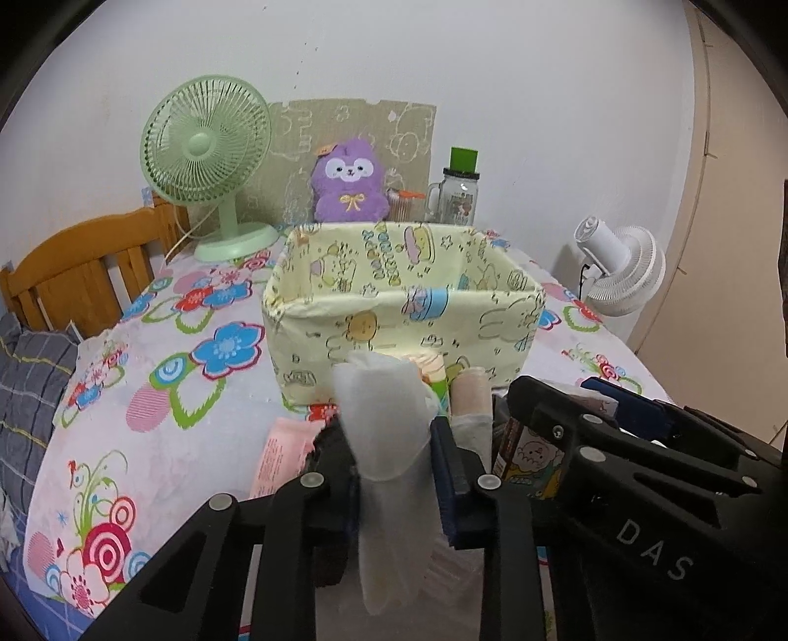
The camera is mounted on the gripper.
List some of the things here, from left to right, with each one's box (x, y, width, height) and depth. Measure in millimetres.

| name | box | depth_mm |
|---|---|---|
| pink packet | [250, 418, 75, 81] | 194 |
| purple plush toy | [311, 138, 78, 84] | 491 |
| beige bandage roll | [450, 367, 42, 53] | 201 |
| white fan | [574, 216, 92, 101] | 609 |

